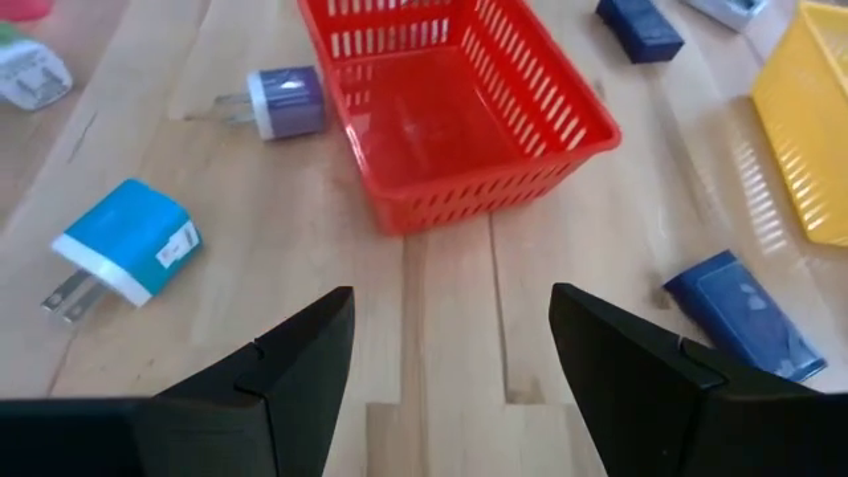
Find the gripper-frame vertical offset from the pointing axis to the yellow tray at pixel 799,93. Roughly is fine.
4 cm up
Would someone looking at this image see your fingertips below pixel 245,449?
No
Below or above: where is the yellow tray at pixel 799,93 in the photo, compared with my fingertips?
Above
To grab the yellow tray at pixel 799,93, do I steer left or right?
Right
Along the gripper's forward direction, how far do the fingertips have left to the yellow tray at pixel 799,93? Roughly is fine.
Approximately 17 cm
